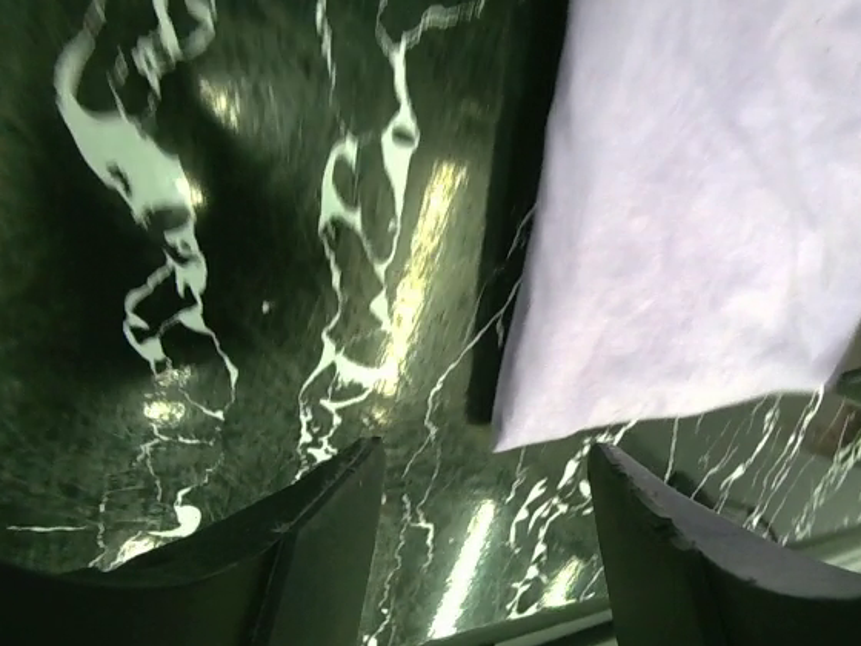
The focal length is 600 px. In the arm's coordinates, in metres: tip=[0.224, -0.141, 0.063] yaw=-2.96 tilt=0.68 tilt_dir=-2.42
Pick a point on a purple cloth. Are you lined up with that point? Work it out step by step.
Purple cloth: pixel (746, 153)
Spot straight below the gripper: (388, 362)
Error right in the picture ≈ 0.132 m
Error up in the picture ≈ 0.053 m
Picture right, in the arm's axes = (cos(yaw), sin(yaw)) = (cos(-2.96), sin(-2.96)) = (-0.984, -0.181)
Picture up, in the arm's axes = (-sin(yaw), cos(yaw)) = (0.181, -0.984)
Move = error right × picture right + error up × picture up = 0.132 × (-0.984, -0.181) + 0.053 × (0.181, -0.984) = (-0.120, -0.076) m
New position = tip + move = (0.224, -0.141) + (-0.120, -0.076) = (0.104, -0.217) m
Length of the move = √((-0.120)² + (-0.076)²) = 0.142 m
Lined up (within 0.02 m)? 0.142 ≥ 0.02, so no
